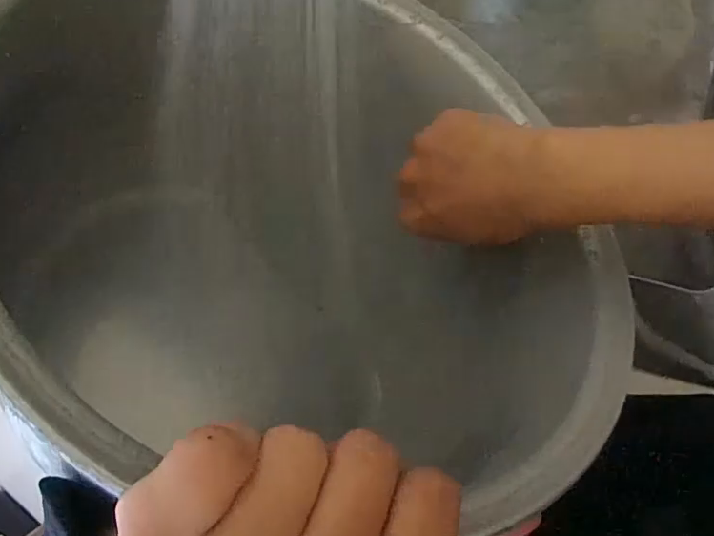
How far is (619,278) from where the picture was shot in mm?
296

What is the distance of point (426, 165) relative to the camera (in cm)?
31.9

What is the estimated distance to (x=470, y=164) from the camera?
0.966 feet

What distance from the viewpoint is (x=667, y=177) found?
22.5 centimetres

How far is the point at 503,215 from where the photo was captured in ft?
0.946

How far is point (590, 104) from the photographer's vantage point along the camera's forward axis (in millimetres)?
652

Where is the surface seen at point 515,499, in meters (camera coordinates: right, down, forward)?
(0.052, 0.083, 0.190)

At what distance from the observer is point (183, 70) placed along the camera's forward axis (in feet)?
1.233

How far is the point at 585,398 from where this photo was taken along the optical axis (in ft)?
0.793

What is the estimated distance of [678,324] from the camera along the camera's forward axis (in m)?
0.402
